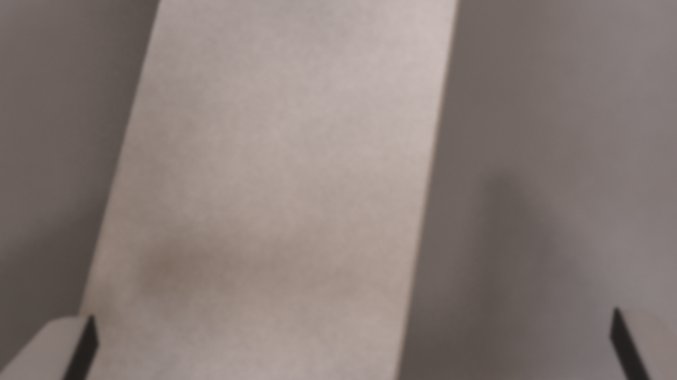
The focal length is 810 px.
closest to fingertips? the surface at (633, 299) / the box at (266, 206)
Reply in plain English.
Comparing distances from the fingertips to the surface at (633, 299) and to the box, the shorter one belongs to the box.
